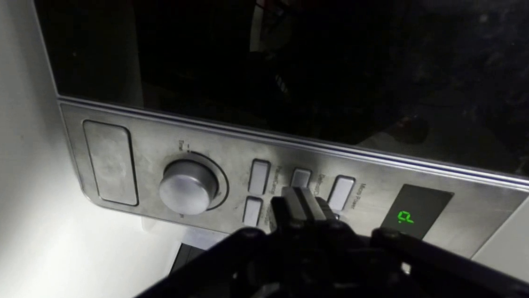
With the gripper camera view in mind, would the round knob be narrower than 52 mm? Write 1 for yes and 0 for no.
1
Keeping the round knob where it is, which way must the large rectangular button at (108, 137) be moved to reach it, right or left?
right
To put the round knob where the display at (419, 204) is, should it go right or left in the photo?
right
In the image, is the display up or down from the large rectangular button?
down
